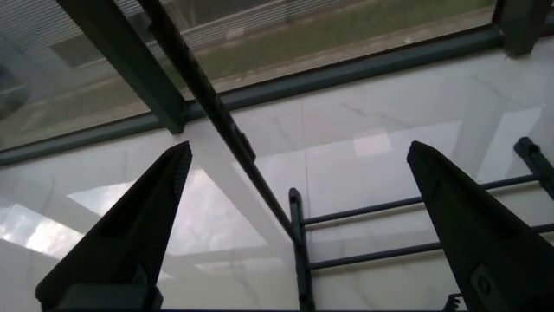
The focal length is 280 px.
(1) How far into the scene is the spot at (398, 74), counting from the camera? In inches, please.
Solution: 44.3 in from the camera.
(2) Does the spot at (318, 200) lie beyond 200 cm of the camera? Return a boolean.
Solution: false
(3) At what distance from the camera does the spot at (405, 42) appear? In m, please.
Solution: 1.096 m, roughly.
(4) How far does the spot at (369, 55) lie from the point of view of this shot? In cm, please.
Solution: It's 113.4 cm away.
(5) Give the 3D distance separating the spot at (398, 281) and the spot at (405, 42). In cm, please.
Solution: About 87.8 cm.
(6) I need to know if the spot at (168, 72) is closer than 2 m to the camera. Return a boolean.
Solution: true
